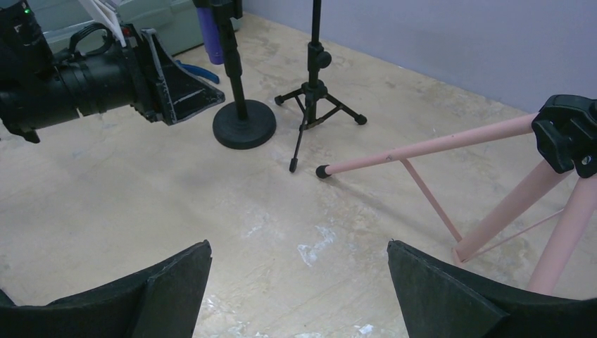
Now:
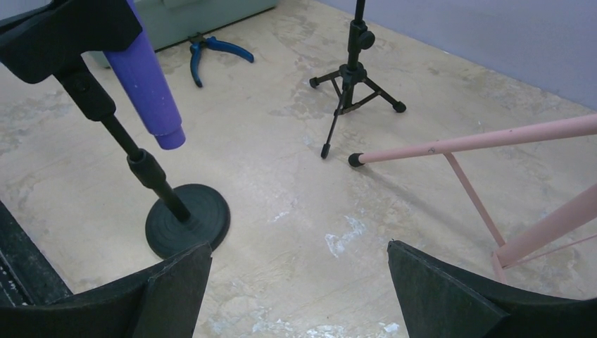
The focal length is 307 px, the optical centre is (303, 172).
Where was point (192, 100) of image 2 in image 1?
[160, 123]
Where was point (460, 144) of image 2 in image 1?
[416, 149]
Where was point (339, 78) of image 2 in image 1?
[302, 95]
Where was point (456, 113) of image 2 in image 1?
[413, 122]
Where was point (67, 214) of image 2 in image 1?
[30, 246]
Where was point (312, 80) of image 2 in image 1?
[277, 98]
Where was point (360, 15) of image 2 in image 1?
[316, 37]
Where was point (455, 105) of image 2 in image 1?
[411, 115]
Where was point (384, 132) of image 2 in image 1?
[348, 144]
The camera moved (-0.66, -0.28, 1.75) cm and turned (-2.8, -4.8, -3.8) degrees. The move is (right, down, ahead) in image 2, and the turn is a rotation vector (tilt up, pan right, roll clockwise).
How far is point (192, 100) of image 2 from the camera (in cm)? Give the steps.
In image 1: (160, 123)
Lens distortion: small
Without the rotation = (160, 123) rotated by (2.8, 4.8, 3.8) degrees = (193, 101)
Shift in x = 193 − 192 = 1 px, too small to triangulate
Depth ≈ 54.0 cm
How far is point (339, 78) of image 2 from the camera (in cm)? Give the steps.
In image 1: (302, 95)
Lens distortion: small
Without the rotation = (302, 95) rotated by (2.8, 4.8, 3.8) degrees = (334, 79)
Shift in x = 334 − 339 = -5 px, too small to triangulate
Depth ≈ 55.9 cm
